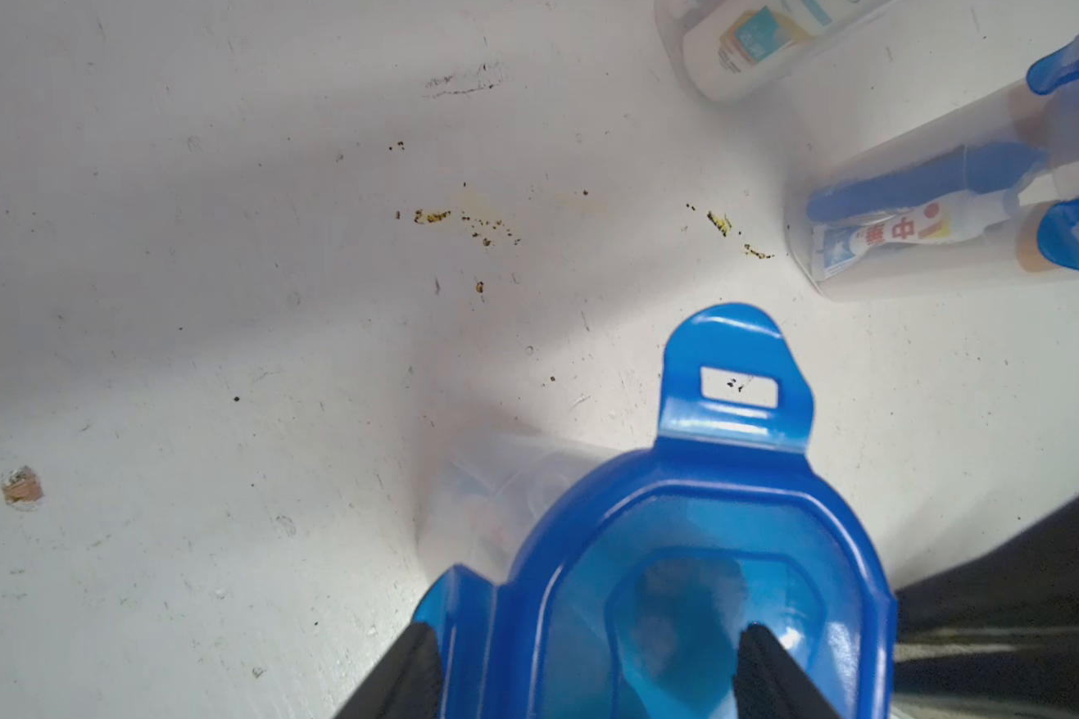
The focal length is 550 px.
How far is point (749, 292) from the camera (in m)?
0.297
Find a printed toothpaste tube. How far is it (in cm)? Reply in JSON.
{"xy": [955, 218], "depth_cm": 23.2}
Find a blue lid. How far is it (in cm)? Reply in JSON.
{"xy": [699, 539], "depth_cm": 10.4}
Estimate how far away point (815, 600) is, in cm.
10.9
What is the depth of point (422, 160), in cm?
23.2
